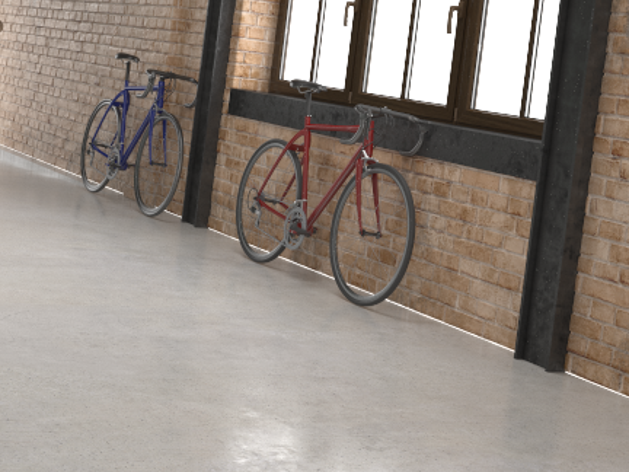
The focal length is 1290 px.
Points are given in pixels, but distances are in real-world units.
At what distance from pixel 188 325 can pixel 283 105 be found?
2.44 m

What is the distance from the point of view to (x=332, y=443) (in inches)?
158

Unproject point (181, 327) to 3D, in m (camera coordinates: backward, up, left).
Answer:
(-5.34, -0.37, 0.55)

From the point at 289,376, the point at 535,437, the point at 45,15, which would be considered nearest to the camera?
the point at 535,437

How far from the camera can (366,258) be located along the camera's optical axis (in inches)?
266

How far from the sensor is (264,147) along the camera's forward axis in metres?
7.29

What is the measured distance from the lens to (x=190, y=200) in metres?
8.44

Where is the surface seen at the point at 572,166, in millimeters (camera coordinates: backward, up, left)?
(-5299, 285, -1054)

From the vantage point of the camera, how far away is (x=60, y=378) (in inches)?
171

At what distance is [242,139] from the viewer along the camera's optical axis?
26.1ft

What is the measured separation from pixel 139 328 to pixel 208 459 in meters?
1.58

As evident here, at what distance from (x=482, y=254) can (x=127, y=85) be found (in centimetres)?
399

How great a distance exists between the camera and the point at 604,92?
208 inches

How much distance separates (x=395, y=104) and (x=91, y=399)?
333cm

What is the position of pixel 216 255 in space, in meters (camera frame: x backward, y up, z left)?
(-7.28, -0.11, 0.55)

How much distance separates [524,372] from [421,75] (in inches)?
81.1

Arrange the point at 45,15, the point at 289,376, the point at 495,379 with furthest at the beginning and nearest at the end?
the point at 45,15 > the point at 495,379 > the point at 289,376

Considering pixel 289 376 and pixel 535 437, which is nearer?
pixel 535 437

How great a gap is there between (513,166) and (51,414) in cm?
261

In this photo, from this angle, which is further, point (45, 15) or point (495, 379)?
point (45, 15)

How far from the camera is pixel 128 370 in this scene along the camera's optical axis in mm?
4544

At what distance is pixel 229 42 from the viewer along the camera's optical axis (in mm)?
8163

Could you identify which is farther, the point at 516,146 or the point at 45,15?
the point at 45,15
